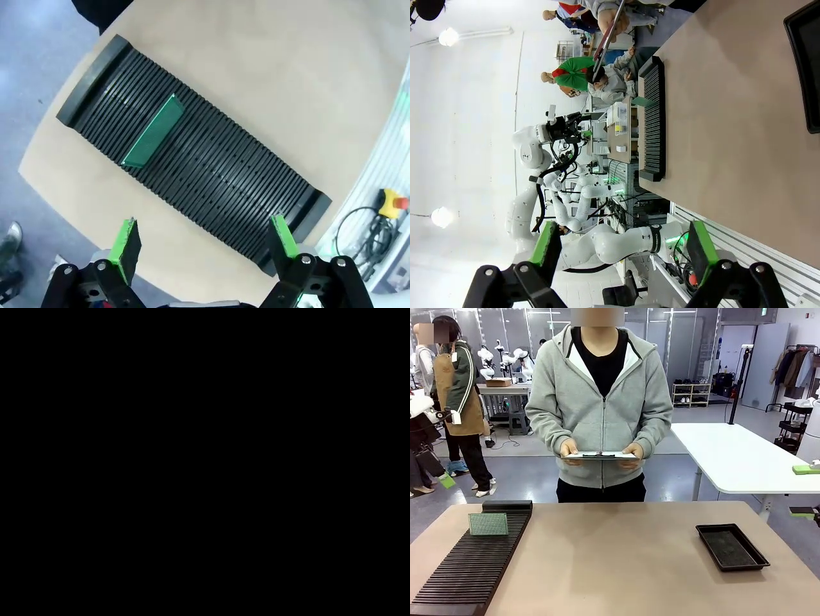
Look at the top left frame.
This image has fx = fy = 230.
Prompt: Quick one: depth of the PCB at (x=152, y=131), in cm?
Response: 32.3 cm

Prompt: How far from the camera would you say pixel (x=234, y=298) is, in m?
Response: 0.412 m

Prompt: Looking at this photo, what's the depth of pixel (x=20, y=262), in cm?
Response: 123.8 cm

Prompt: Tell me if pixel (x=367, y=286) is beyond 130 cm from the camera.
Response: no

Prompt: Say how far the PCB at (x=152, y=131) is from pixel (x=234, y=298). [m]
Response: 0.361 m

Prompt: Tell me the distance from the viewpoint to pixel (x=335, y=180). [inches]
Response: 16.7 in

